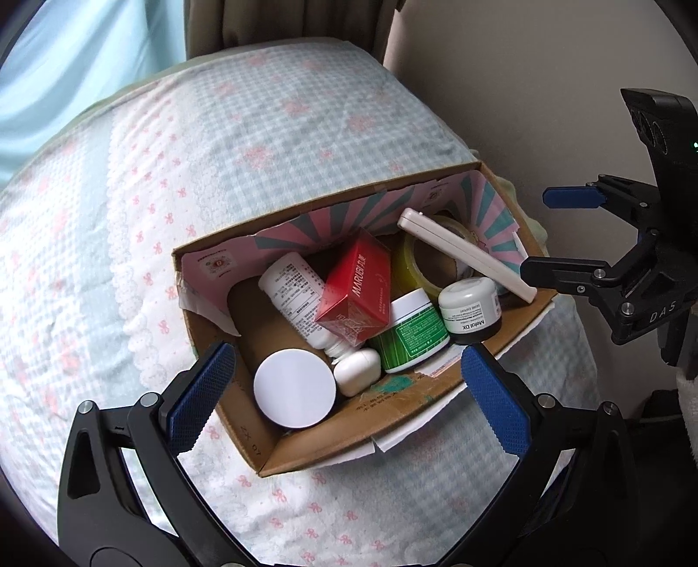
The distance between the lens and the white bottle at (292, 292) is 22 centimetres.
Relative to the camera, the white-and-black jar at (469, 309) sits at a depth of 20 centimetres.
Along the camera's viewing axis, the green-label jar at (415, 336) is 21 centimetres out.
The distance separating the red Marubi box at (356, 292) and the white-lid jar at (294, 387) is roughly 9 centimetres.
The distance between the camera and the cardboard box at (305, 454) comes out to 14 centimetres.
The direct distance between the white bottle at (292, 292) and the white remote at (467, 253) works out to 15 centimetres.
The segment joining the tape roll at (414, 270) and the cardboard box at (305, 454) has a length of 19 centimetres.
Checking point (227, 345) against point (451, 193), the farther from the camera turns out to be point (451, 193).
